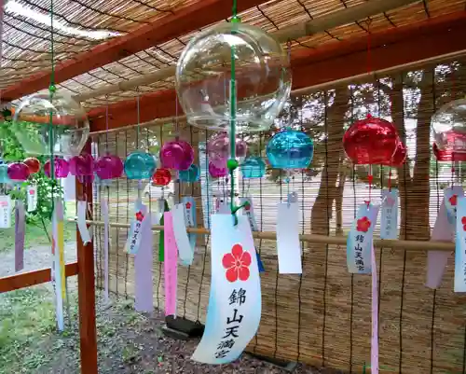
Query: Need depth of the paper strip seen at column 231, row 293 from the camera.
A: 27 centimeters B: 39 centimeters C: 58 centimeters D: 86 centimeters
Result: B
Query: Would you say the wind chime dome top seen at column 218, row 74 sits under 60 centimeters away from the camera?
A: No B: Yes
Result: B
Query: What's the 3D distance the paper strip seen at column 231, row 293 to the wind chime dome top seen at column 218, row 74?
A: 17 centimeters B: 11 centimeters C: 25 centimeters
Result: A
Query: What's the extra depth of pixel column 289, row 151 beyond pixel column 237, row 33?
A: 8 centimeters B: 13 centimeters
Result: B
